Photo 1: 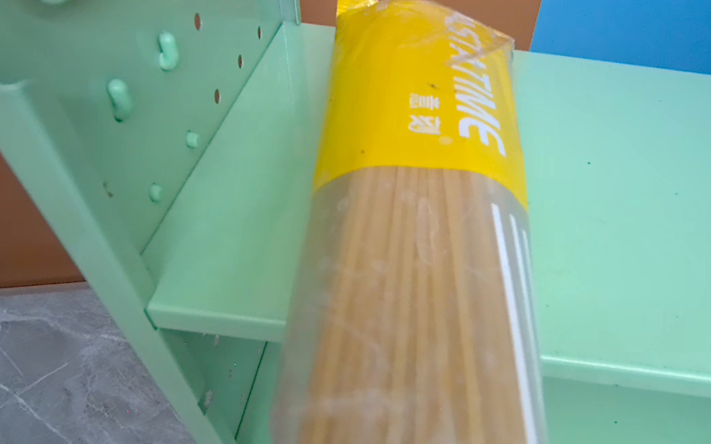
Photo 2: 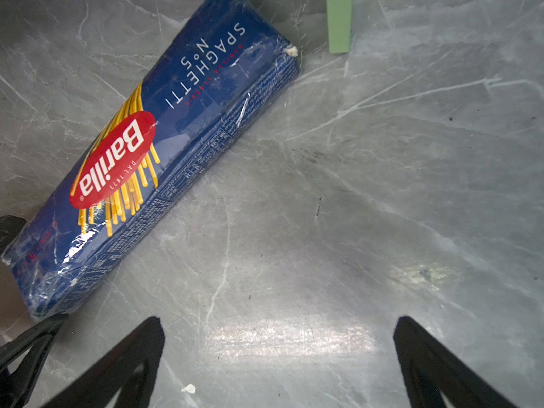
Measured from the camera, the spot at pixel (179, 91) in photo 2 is 15.3 cm away.
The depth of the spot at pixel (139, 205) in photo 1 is 16.0 cm.
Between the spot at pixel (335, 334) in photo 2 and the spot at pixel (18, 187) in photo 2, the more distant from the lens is the spot at pixel (18, 187) in photo 2.
